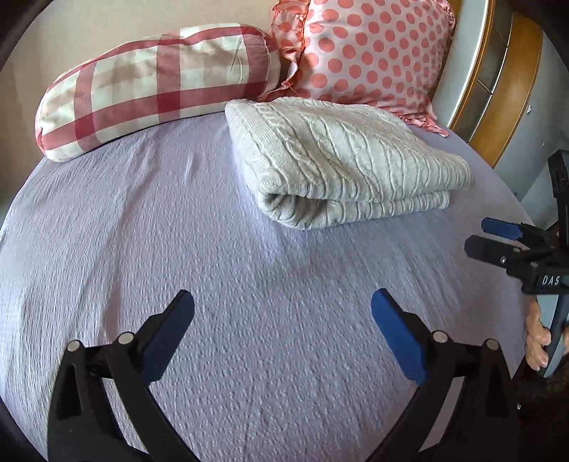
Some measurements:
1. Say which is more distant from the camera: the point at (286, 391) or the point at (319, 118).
the point at (319, 118)
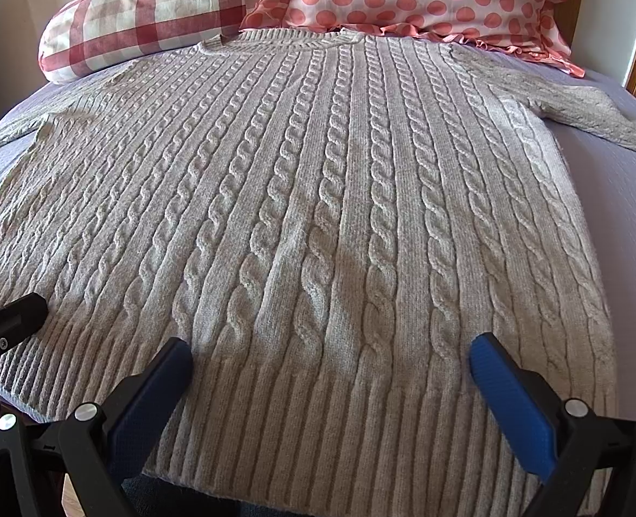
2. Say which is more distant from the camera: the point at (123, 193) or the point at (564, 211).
the point at (123, 193)
